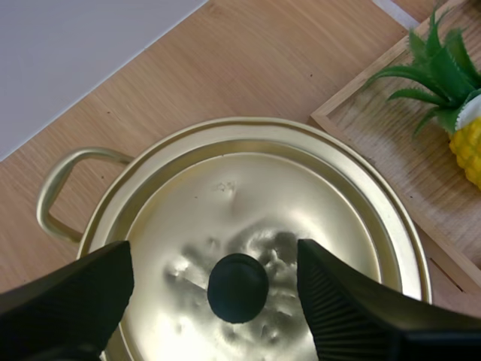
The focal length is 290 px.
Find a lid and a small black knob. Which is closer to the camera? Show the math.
Lid: pixel (244, 186), depth ~ 15.3 cm
Small black knob: pixel (237, 289), depth ~ 11.4 cm
Depths: 11.4 < 15.3
Closer to the camera: small black knob
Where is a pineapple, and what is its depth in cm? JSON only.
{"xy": [443, 68], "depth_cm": 16.5}
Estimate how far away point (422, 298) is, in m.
0.133
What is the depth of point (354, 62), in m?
0.240
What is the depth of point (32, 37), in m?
0.266
